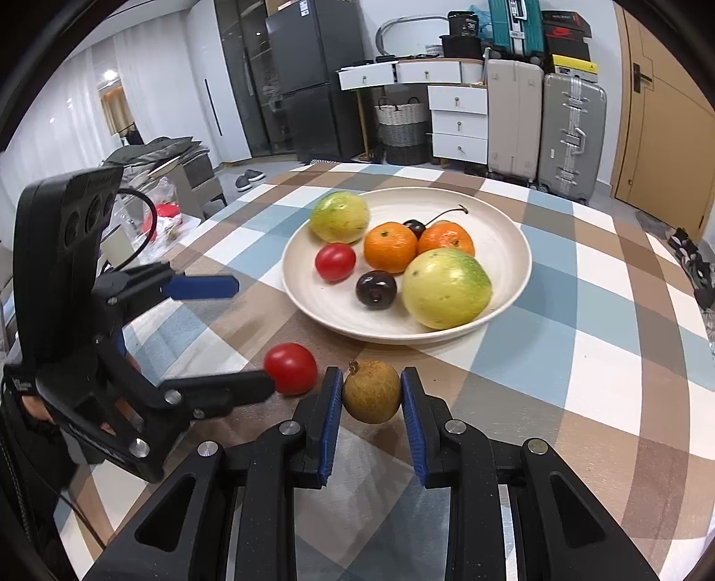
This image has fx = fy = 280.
From the viewpoint of this photo, the point at (208,345) is nineteen centimetres away.
For the point at (299,291) versus the point at (332,145), closer to the camera is the point at (299,291).
As far as I can tell, the point at (453,279) is fourteen centimetres from the camera.
In the real scene, the point at (207,351) and the point at (249,455) are separated by fifteen centimetres, point to point.
The point at (249,455) sits seven centimetres from the camera.
Measured from the camera, the farther of the point at (280,87) and the point at (207,351) is the point at (280,87).
The point at (332,145) and the point at (453,279) are two hundred fifteen centimetres apart.
distance from the point at (280,87) to the point at (208,345) is roughly two hundred forty-six centimetres
